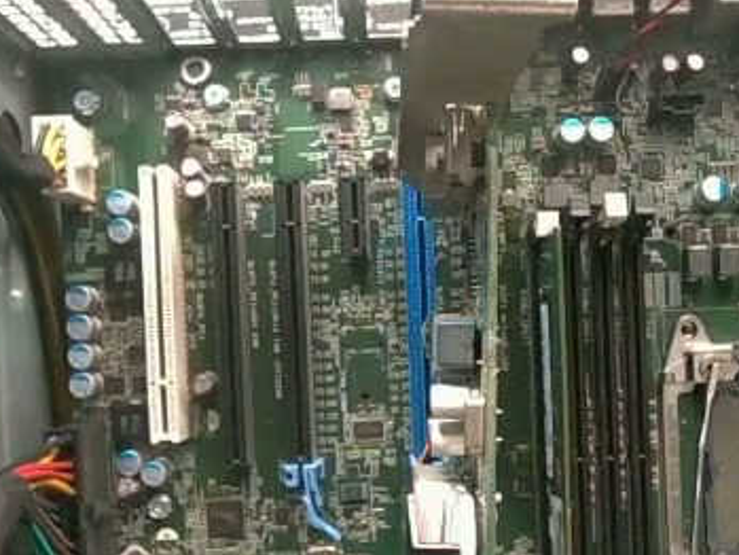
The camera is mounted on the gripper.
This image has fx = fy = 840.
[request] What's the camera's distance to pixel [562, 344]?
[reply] 23.9 cm
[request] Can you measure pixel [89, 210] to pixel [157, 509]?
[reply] 9.9 cm
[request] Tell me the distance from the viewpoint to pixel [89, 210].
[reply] 27.5 cm
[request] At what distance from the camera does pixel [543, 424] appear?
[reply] 26.5 cm
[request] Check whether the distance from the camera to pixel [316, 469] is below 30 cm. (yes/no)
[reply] Yes
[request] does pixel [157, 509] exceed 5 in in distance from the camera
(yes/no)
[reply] Yes
